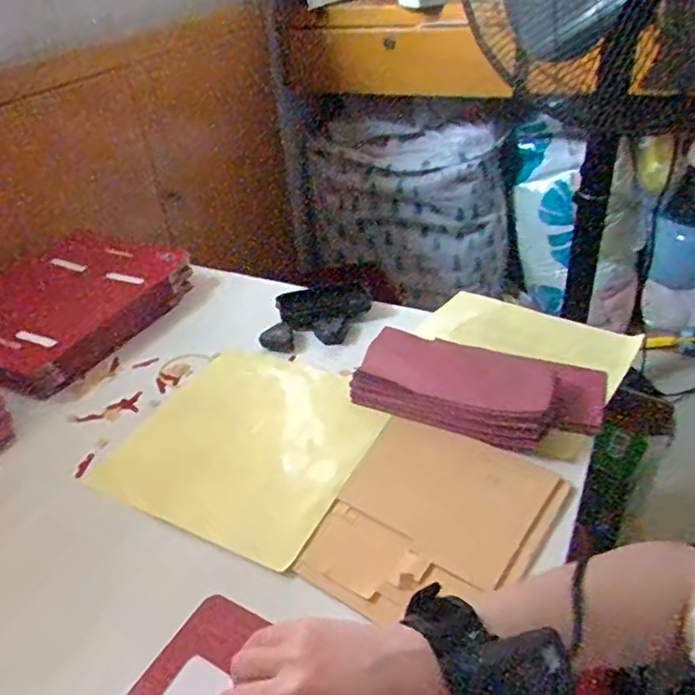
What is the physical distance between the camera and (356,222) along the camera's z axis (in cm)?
149.0

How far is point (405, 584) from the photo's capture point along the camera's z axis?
0.430 metres

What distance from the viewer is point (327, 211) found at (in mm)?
1477

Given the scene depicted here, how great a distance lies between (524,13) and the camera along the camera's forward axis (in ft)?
2.832

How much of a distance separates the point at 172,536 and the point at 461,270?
3.935ft

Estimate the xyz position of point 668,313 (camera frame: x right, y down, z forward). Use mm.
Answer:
(819, -86, 1567)

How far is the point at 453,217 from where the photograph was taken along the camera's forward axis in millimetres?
1462

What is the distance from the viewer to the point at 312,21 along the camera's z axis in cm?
136.0

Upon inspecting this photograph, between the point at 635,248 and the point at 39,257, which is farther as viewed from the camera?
the point at 635,248

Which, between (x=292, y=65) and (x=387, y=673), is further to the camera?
(x=292, y=65)

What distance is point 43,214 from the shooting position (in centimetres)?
79.9

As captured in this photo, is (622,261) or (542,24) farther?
(622,261)

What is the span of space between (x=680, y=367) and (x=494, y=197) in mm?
596

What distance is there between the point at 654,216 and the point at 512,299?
0.377 meters

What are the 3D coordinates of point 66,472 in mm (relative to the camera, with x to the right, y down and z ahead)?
(-250, 112, 547)

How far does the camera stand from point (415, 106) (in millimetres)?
1357

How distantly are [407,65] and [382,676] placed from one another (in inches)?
50.58

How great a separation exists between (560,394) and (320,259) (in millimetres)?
1033

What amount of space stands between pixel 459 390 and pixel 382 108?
973mm

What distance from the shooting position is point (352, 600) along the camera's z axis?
1.405ft

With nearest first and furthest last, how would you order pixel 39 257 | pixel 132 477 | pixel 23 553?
pixel 23 553 → pixel 132 477 → pixel 39 257

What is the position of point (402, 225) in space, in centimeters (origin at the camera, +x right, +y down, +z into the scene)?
(13.4, -29.5, 148.3)

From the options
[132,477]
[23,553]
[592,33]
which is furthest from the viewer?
[592,33]
